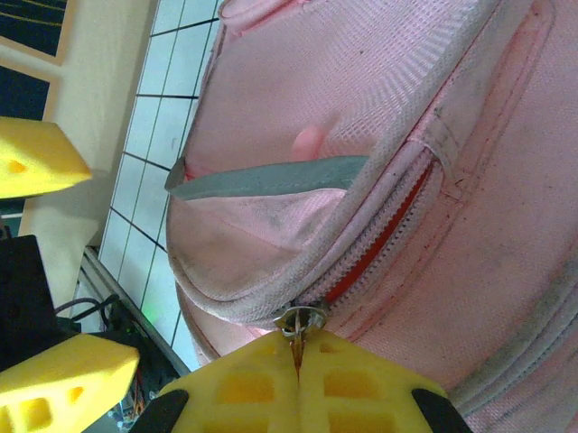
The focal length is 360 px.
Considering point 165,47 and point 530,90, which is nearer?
point 530,90

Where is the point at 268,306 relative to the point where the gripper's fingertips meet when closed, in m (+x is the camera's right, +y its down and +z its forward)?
(-0.007, -0.012, 0.002)

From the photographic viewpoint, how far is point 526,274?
0.11 m

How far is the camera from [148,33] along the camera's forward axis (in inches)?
23.76

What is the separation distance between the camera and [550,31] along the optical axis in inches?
4.66

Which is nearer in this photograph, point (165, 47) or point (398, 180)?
point (398, 180)

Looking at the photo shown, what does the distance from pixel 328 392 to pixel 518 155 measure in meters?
0.10

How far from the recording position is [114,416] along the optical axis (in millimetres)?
470

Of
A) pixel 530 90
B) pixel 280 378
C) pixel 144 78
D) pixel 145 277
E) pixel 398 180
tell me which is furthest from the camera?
pixel 144 78

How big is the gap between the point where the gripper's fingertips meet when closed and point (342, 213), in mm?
38

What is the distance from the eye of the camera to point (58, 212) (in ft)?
2.15

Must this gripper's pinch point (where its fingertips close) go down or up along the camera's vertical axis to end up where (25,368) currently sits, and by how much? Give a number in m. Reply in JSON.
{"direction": "down", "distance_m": 0.021}

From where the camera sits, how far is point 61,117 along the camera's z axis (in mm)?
620

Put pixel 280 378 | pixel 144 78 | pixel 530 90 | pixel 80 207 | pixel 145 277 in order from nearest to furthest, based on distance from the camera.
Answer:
pixel 280 378, pixel 530 90, pixel 145 277, pixel 144 78, pixel 80 207

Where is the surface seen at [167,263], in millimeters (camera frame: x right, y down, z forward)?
(-155, 56, 455)

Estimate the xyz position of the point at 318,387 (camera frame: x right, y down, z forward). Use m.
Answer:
(0.005, 0.030, 0.064)

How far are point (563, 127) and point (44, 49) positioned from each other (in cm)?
72.0

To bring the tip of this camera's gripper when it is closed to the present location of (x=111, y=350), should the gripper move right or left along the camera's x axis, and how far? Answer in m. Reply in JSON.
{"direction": "left", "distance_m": 0.071}

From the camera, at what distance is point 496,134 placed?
0.12m

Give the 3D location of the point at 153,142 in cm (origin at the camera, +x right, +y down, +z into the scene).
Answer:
(-20.1, -11.6, 53.0)

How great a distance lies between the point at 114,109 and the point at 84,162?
0.63 m

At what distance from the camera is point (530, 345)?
4.23 inches

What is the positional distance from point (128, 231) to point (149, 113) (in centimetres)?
18.9

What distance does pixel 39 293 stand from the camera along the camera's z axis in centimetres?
17.2

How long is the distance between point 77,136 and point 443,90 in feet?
2.30

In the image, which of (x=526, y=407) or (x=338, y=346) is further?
(x=526, y=407)

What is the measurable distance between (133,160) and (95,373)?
1.707 feet
